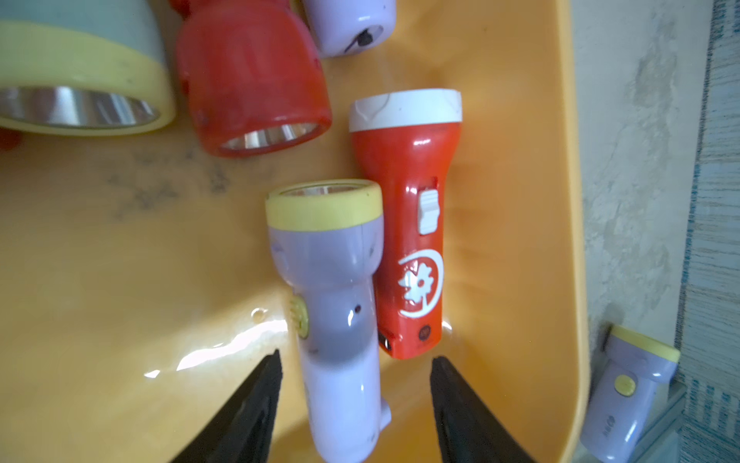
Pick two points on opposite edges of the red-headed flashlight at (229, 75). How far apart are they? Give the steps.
Real span: about 4.3 cm
Edge pixels: (181, 85), (318, 57)
Span in pixels = sqrt((318 - 181)^2 + (85 - 57)^2) = 140 px
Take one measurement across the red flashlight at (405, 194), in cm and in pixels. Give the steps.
Real span: about 11.3 cm
Edge pixels: (405, 90), (405, 359)
Span in pixels = 359 - 90 = 269 px
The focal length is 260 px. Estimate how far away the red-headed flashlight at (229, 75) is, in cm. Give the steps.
Depth = focal length * real span / span in pixels = 260 * 4.3 / 140 = 8.0 cm
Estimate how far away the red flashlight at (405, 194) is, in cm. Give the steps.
Depth = focal length * real span / span in pixels = 260 * 11.3 / 269 = 10.9 cm
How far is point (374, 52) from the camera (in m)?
0.124
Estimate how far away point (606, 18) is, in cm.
18.8
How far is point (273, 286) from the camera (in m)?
0.121
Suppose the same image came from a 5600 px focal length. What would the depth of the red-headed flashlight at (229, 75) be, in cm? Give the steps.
Depth = focal length * real span / span in pixels = 5600 * 4.3 / 140 = 172.0 cm
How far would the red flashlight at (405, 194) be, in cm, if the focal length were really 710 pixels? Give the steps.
Depth = focal length * real span / span in pixels = 710 * 11.3 / 269 = 29.8 cm
